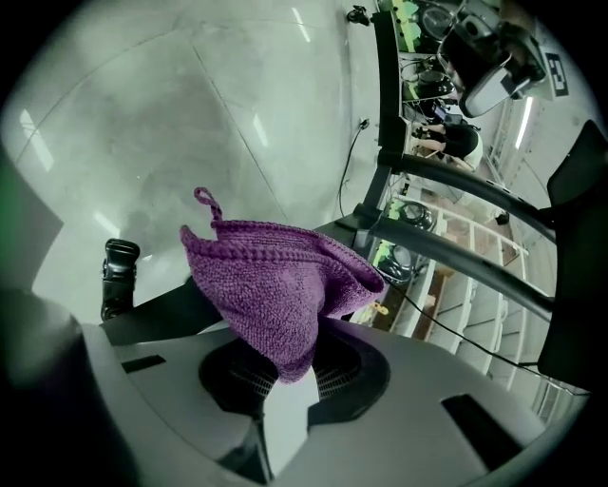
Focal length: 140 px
Looking through the camera, the spot at pixel column 346, row 188 is about 425 mm away.
Looking through the camera, the spot at pixel column 199, row 170 is about 135 mm away.
Looking through the camera, the spot at pixel column 416, row 223 is about 952 mm away.
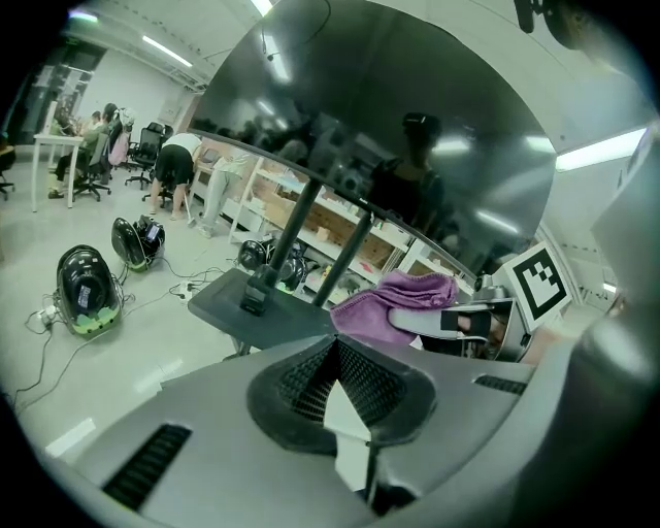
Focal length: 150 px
Looking through the camera, the cloth at column 397, row 304 is about 152 mm away.
Looking through the camera, the spot at pixel column 425, row 321 is about 133 mm away.
Looking through the camera, the spot at pixel column 282, row 206 is about 1503 mm away.
